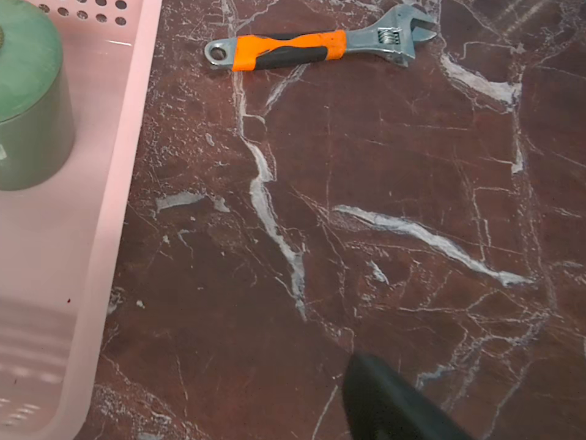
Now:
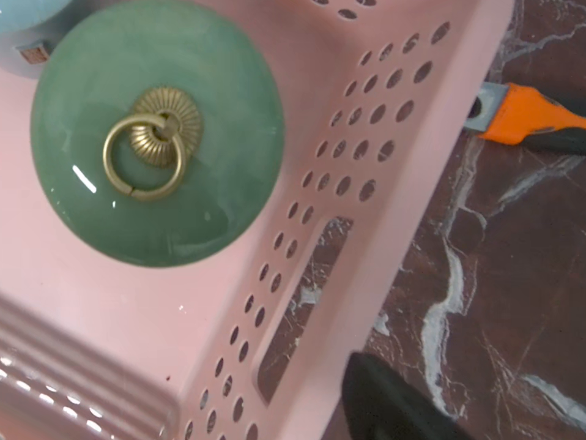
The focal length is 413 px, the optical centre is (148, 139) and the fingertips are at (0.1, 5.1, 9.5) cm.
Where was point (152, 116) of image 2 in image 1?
out of view
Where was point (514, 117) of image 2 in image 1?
[245, 51]
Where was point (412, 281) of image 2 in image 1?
[232, 170]
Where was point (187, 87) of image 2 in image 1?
out of view
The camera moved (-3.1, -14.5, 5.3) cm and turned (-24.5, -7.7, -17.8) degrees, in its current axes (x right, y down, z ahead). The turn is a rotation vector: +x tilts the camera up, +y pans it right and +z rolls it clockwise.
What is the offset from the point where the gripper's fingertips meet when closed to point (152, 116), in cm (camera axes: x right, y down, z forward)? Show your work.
In image 1: out of view, so can't triangulate
Depth by eye ~ 11.4 cm
Right of the camera = (x - centre x) * depth / focal length = (152 - 148) * 11.4 / 413 = 0.1 cm
Down from the camera = (y - centre y) * depth / focal length = (116 - 139) * 11.4 / 413 = -0.6 cm
Offset = (right, down, depth) - fingertips = (0.1, -0.6, 11.4) - (0.1, 5.1, 9.5) = (0.0, -5.7, 1.9) cm
Between the fingers? no
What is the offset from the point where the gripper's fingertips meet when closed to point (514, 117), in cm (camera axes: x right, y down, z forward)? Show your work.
In image 1: (245, 51)
Lens distortion: small
Corrected for the turn = (245, 51) rotated by (24.5, 7.7, 17.8) degrees = (392, -117)
Shift in y = -117 - 117 = -234 px
Pixels from centre = -117 - 139 = -256 px
Depth = (focal length * move down - pixels from centre * move ahead) / shift = (413 * (-14.5) - (-256) * 5.3) / (-234) = (-5988.5 - (-1356.8)) / (-234) = -4631.7 / (-234) = 19.8 cm
Right of the camera = (x - centre x) * depth / focal length = (514 - 148) * 19.8 / 413 = 17.5 cm
Down from the camera = (y - centre y) * depth / focal length = (117 - 139) * 19.8 / 413 = -1.1 cm
Offset = (right, down, depth) - fingertips = (17.5, -1.1, 19.8) - (0.1, 5.1, 9.5) = (17.4, -6.2, 10.3) cm
Between the fingers? no
